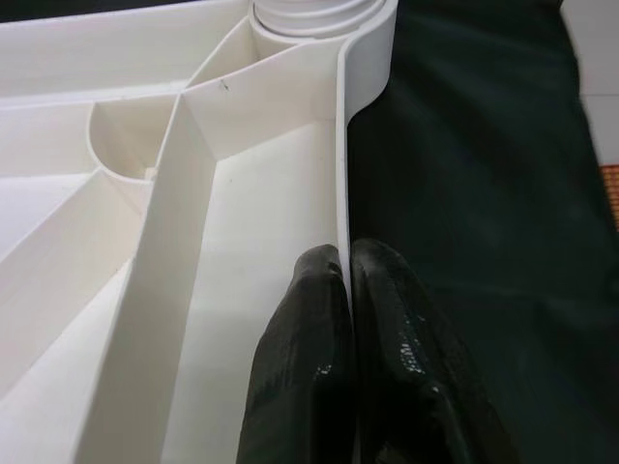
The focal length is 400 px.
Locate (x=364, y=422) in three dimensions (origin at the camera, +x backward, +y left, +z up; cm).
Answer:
(-6.6, -0.9, -3.3)

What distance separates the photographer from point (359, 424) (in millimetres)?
67

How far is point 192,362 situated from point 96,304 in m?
0.056

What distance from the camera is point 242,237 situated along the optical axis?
15.4cm

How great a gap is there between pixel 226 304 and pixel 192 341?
0.016m

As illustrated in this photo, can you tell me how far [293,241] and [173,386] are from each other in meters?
0.062

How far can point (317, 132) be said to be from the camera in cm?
16.7

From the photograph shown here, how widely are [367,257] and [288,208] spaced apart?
8.1 cm

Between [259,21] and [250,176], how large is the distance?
0.065 metres

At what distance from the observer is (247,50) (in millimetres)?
181

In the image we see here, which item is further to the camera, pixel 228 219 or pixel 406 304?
pixel 228 219

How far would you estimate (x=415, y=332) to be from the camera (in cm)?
6.0

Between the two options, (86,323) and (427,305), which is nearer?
(427,305)

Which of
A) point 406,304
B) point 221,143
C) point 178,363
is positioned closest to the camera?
point 406,304

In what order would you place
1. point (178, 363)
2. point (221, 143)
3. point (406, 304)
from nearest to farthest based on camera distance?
point (406, 304)
point (178, 363)
point (221, 143)

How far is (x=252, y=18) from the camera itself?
6.67 inches

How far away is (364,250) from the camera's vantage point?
7.9cm

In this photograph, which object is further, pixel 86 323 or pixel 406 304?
pixel 86 323

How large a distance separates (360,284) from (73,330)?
0.415 ft

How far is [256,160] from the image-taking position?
0.174 m

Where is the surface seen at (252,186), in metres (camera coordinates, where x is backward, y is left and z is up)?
(-0.167, 0.025, 0.018)

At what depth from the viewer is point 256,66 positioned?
6.23 inches

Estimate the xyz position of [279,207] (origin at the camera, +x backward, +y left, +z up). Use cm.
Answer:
(-15.8, 1.3, 0.8)
